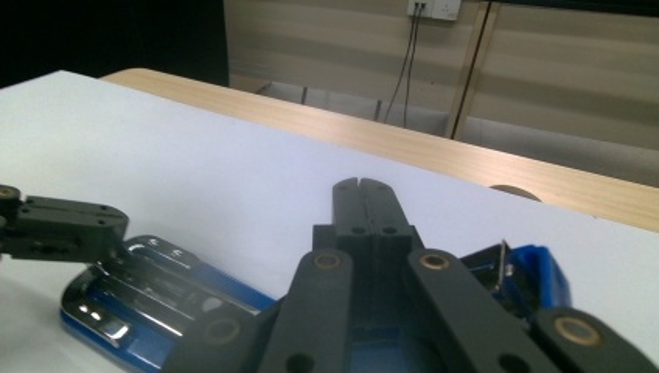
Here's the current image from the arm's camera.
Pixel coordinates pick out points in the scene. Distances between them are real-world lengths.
The straight-line distance between point <580, 193> and point <221, 278> is 30.2 centimetres.
Of point <482, 92> and point <462, 297>, the one sitting further away is point <482, 92>.
Point <58, 185> lies at a distance from point <299, 109> of about 24.8 centimetres.
Point <70, 328> sits 15.6 centimetres from the camera.
Depth-wise, of point <580, 193> and point <221, 278>, the nearer is point <221, 278>.
In terms of distance to the camera, between point <299, 109> and point <58, 185> the larger belongs to point <299, 109>.
